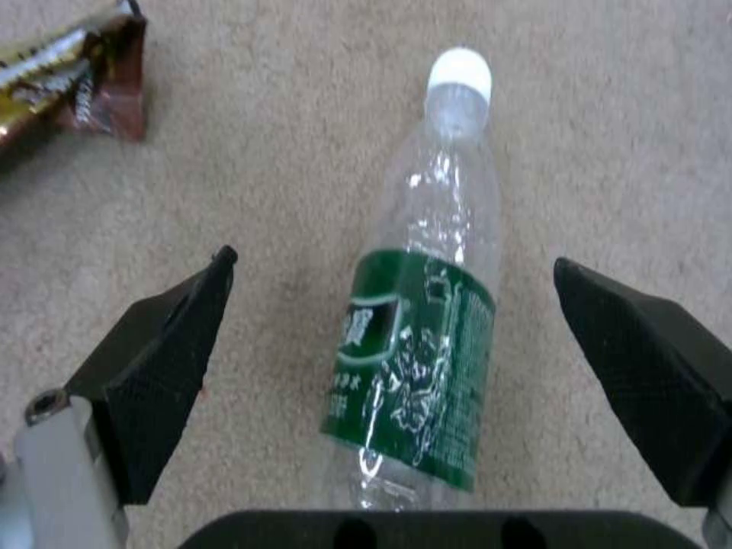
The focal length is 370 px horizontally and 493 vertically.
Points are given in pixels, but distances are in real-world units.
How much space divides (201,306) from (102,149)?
131 millimetres

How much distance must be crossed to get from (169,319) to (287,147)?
0.408 ft

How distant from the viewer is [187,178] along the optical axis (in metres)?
0.19

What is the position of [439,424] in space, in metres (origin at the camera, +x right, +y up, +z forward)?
(0.025, -0.038, 0.130)

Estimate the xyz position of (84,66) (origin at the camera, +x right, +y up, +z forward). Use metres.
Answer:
(-0.126, 0.072, 0.164)

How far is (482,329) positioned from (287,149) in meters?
0.12

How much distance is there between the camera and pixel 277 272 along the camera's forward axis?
0.18 m

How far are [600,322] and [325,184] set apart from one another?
0.13m

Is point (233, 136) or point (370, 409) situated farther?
point (233, 136)

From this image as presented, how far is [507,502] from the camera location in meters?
0.17

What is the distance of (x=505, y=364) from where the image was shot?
182mm

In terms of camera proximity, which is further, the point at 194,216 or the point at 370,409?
the point at 194,216

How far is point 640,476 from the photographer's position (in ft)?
0.59

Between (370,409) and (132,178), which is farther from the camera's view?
(132,178)

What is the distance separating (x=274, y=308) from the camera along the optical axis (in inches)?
7.00

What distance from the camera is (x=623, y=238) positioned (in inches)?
7.96

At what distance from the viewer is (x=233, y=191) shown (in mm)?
187

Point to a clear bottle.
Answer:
(426, 306)
